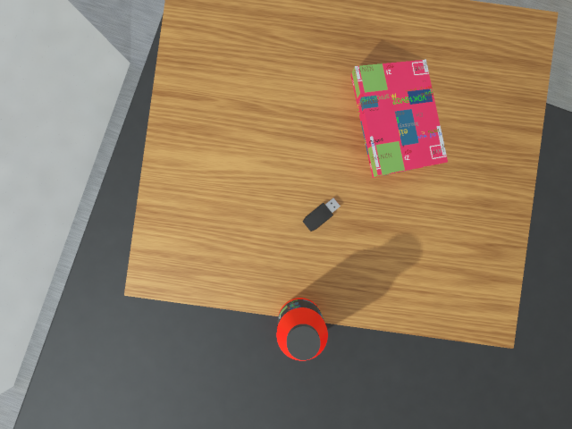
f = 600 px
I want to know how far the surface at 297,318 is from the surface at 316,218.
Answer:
13.3 cm
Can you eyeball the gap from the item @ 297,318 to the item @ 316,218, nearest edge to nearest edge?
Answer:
7.3 cm
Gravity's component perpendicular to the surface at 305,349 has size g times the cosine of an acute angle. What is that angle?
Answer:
0 degrees
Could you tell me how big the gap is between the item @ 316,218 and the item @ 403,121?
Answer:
4.7 cm
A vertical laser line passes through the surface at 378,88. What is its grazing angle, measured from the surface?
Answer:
65 degrees
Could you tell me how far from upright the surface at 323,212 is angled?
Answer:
88 degrees
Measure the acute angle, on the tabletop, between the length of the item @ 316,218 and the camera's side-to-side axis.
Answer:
39 degrees
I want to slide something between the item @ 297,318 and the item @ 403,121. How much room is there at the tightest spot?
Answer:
15.0 cm
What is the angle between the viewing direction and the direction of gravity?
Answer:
1 degree
